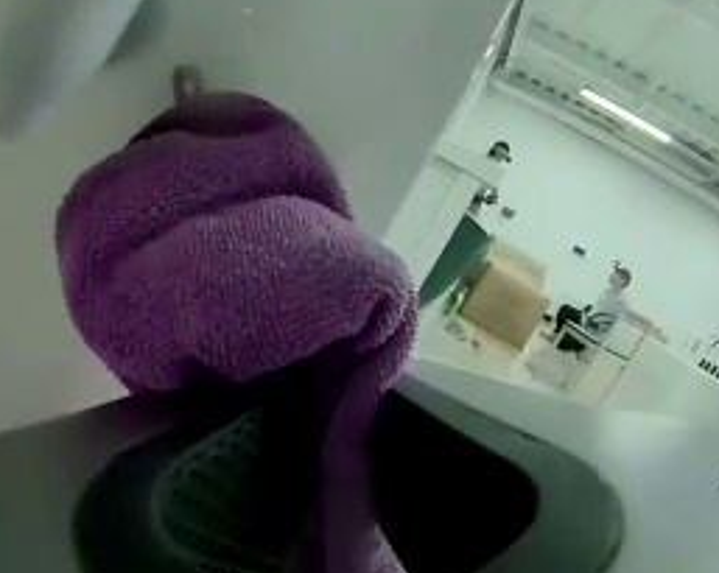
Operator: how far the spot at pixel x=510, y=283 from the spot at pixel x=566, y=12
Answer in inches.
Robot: 109.5
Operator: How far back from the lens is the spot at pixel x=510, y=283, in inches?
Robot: 126.6
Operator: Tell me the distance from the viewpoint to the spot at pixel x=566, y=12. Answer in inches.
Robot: 132.8
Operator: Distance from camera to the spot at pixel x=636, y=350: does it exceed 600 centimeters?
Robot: no
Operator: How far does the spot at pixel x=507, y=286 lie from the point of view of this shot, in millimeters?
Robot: 3221
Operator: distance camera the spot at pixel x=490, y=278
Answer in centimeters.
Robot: 322.6
